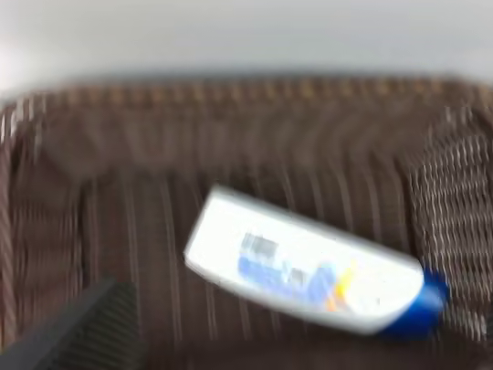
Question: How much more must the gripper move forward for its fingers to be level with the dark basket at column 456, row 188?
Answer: Roughly 10.1 inches.

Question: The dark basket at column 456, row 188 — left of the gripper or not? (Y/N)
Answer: N

